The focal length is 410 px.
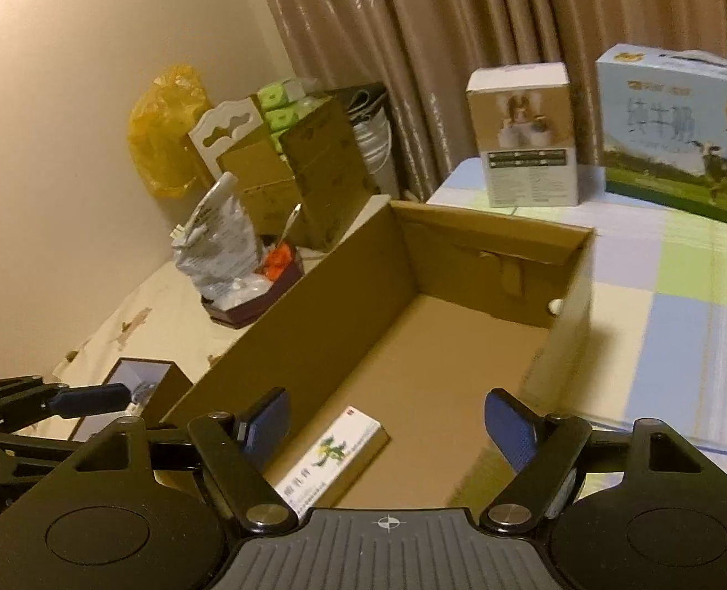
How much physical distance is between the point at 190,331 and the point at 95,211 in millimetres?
669

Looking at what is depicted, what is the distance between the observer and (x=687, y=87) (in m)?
0.330

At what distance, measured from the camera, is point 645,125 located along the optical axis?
409mm

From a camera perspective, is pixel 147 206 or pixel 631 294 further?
pixel 147 206

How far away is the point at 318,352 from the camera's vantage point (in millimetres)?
392

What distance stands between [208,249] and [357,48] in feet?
3.481

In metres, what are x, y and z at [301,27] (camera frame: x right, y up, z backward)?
(-0.296, 1.200, -1.567)

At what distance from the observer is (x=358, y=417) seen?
35.6 cm

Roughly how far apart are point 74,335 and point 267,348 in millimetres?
1405

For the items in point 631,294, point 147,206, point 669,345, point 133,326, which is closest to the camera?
point 669,345

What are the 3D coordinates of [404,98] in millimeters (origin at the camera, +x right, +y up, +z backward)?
(153, 763, -1470)

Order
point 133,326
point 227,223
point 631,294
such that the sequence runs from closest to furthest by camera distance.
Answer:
point 631,294 → point 227,223 → point 133,326

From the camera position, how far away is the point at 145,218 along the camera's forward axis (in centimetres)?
145.8

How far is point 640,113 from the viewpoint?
15.90 inches

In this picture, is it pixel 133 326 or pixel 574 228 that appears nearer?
pixel 574 228

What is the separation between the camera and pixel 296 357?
37.1cm

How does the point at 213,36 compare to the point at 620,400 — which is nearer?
the point at 620,400

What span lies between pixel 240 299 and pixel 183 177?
631 mm

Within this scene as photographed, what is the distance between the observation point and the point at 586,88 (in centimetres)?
111.3

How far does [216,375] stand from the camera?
31.1 centimetres

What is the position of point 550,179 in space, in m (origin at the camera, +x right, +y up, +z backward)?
(0.254, 0.159, -0.509)

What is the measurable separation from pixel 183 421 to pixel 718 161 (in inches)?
25.23

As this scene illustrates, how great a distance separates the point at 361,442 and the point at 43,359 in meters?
1.493
